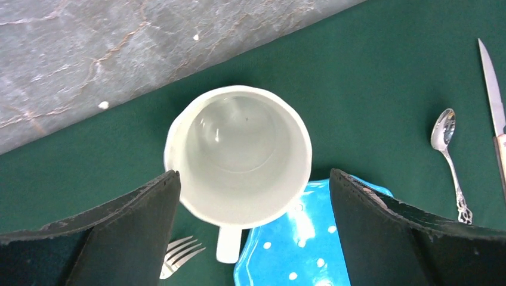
Relative to the gripper, how far over to the left or right is the spoon?

Maybe 20.5 cm to the right.

Work out how far the gripper fingertips are from the plate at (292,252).

Approximately 15.2 cm.

Estimate the distance between the fingertips and the knife.

32.6 cm from the fingertips.

how much further does the gripper need to advance to be level with the spoon

Roughly 10.5 cm.

whats the distance gripper tips -> the fork

Something like 15.0 cm.

